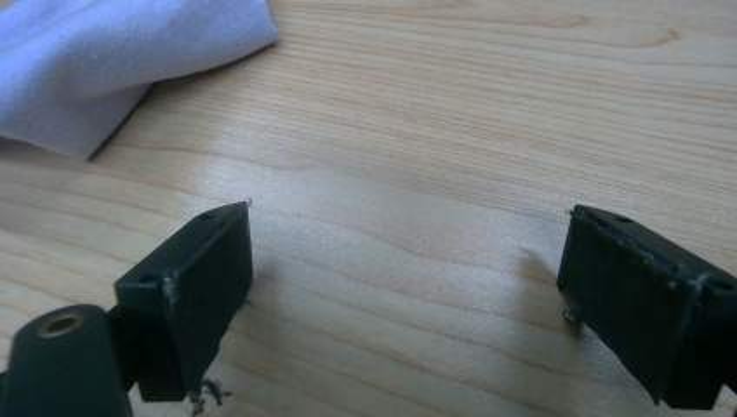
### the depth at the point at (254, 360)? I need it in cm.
About 9.3 cm.

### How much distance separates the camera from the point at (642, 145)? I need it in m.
About 0.123 m.

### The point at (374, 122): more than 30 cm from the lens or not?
No.

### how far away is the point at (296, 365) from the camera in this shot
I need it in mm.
About 92 mm.

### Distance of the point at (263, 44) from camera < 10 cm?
No.

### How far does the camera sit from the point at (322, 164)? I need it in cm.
About 12.0 cm.

